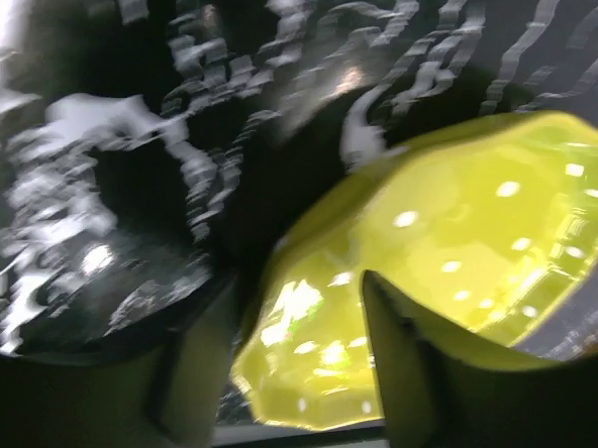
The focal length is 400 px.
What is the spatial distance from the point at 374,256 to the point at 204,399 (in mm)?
83

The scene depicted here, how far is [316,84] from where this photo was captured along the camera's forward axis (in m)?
0.11

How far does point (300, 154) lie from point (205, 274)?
58mm

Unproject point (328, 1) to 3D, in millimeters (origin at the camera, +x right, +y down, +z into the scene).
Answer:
(8, -57, 100)

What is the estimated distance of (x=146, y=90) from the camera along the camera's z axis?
9.8cm

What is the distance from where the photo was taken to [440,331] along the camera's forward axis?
8.5cm

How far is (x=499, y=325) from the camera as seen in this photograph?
0.766ft

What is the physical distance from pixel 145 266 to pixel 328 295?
0.234 ft

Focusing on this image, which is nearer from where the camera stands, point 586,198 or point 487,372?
point 487,372

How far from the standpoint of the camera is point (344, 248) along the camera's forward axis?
0.15 metres

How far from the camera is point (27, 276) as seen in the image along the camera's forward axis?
0.12 metres

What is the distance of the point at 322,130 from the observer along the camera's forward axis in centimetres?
12.4

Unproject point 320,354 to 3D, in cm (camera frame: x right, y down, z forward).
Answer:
(1.1, 6.3, 18.9)

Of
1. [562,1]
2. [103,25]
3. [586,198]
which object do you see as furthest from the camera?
[586,198]

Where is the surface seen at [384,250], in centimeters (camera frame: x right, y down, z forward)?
(3.4, 1.1, 15.5)

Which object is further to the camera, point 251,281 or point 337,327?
point 337,327

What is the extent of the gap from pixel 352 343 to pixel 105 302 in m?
0.11

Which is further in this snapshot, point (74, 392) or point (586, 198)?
point (586, 198)

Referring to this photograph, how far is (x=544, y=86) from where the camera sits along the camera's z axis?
14.6 centimetres

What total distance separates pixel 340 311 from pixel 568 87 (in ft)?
0.42

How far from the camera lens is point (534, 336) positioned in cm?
32.7

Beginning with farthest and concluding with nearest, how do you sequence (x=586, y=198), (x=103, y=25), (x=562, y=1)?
1. (x=586, y=198)
2. (x=562, y=1)
3. (x=103, y=25)

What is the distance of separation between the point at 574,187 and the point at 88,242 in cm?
19.0
